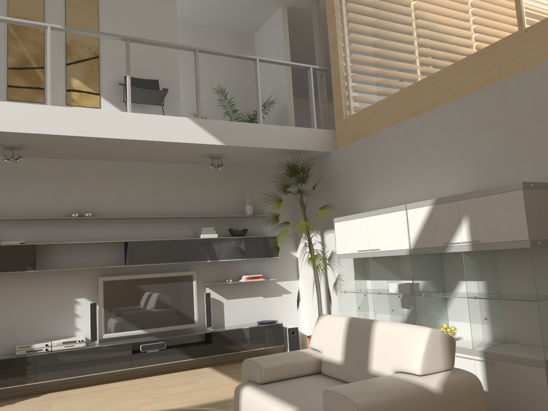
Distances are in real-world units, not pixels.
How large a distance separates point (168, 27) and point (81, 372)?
4636 mm

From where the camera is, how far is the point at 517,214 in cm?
346

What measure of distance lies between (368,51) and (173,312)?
4.08 meters

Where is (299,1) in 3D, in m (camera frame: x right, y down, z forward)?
(0.41, -3.26, 7.58)

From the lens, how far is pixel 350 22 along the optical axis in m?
6.10

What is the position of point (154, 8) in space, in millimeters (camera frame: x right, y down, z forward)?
(-1662, -2752, 6624)

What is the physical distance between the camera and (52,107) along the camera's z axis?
481 cm

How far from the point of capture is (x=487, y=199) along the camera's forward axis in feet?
12.1

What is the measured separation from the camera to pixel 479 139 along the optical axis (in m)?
4.22

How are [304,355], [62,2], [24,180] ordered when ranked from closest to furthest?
[304,355], [24,180], [62,2]

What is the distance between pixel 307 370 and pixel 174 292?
2994mm

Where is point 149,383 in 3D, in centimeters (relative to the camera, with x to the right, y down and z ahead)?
(-143, 204, 545)

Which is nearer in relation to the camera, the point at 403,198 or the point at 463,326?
the point at 463,326

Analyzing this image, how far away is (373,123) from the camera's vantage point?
5692mm

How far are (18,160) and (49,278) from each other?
56.7 inches

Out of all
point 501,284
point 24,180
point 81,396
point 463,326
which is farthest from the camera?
point 24,180

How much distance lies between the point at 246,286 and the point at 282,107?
2910 millimetres

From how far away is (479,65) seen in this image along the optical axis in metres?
4.35

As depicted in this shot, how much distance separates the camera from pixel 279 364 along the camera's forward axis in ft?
11.4

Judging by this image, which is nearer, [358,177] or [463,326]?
[463,326]

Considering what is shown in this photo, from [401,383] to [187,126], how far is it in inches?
149

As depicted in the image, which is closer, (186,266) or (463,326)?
(463,326)

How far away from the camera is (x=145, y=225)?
617 cm
